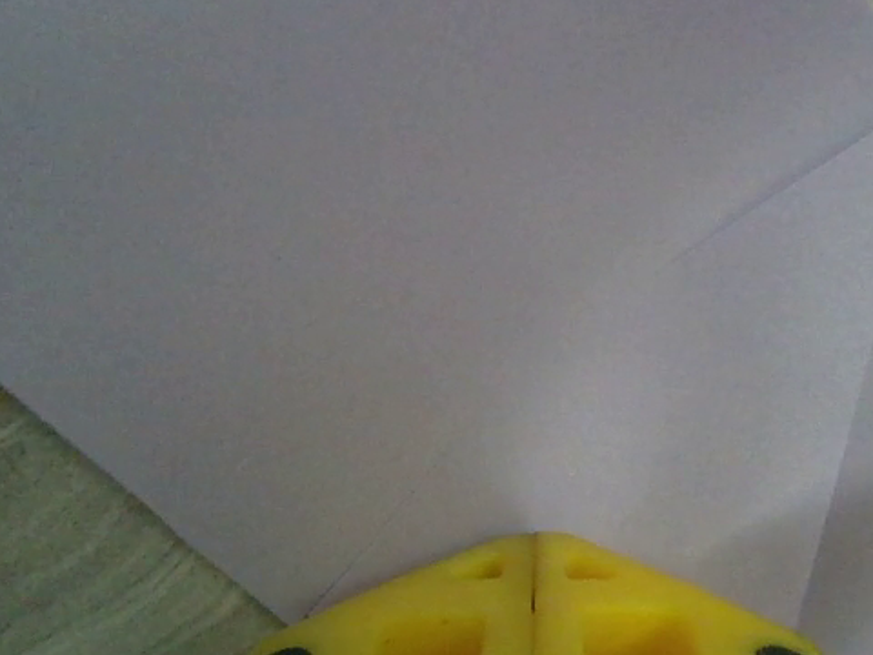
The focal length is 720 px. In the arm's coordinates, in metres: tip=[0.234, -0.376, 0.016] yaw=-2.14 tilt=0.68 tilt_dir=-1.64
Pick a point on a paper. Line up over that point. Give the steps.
Paper: pixel (410, 215)
Going straight down, the gripper lands at: (522, 571)
Offset right in the image ≈ -0.015 m
Offset up in the image ≈ 0.047 m
Image right, in the arm's axes = (cos(yaw), sin(yaw)) = (cos(-2.14), sin(-2.14)) = (-0.539, -0.842)
Image up, in the arm's axes = (-sin(yaw), cos(yaw)) = (0.842, -0.539)
Move = offset right * image right + offset up * image up = -0.015 * (-0.539, -0.842) + 0.047 * (0.842, -0.539) = (0.048, -0.013) m
Target = tip + move = (0.234, -0.376) + (0.048, -0.013) = (0.282, -0.389) m
Length of the move = sqrt(0.048^2 + (-0.013)^2) = 0.050 m
Lined up before the move (within 0.02 m)? 0.050 >= 0.02, so no
